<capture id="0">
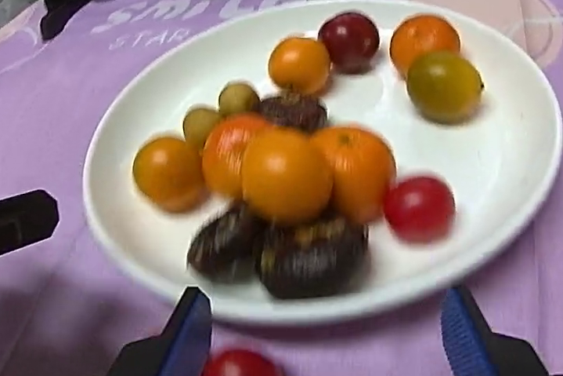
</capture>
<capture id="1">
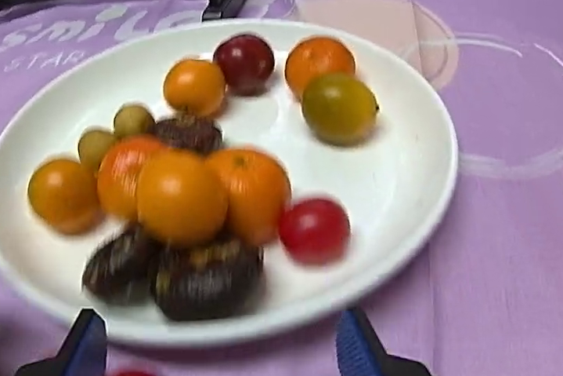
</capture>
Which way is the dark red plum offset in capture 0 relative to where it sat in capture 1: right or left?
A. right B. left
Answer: A
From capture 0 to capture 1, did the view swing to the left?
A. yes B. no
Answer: B
